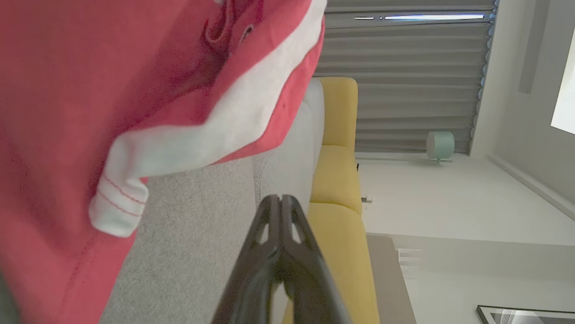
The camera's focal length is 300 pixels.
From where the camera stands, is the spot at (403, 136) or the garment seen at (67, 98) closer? The closer one is the garment seen at (67, 98).
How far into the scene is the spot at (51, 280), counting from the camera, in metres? It's about 0.099 metres away.
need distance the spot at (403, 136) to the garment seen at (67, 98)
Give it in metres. It comes to 3.822 metres.
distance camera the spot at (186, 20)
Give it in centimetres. It's roughly 9.9 centimetres from the lens.
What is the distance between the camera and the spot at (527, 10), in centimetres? The camera is 298.4 centimetres from the spot at (527, 10).
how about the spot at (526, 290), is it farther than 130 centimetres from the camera yes
